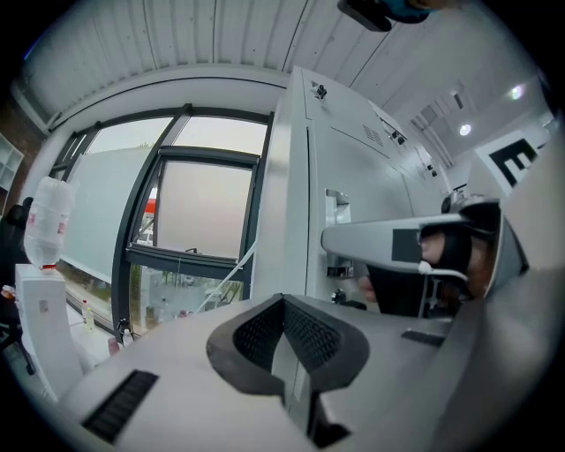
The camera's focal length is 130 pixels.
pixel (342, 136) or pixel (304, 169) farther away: pixel (342, 136)
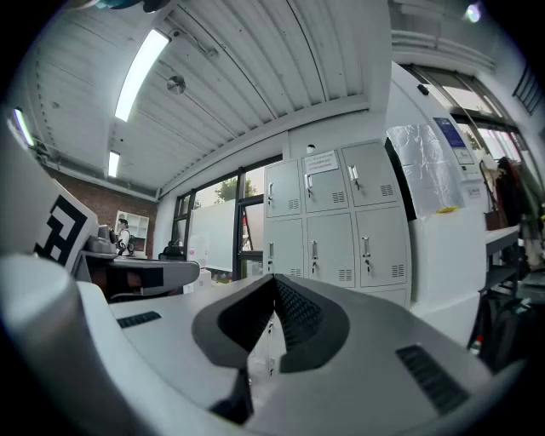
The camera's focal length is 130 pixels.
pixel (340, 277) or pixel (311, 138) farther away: pixel (311, 138)
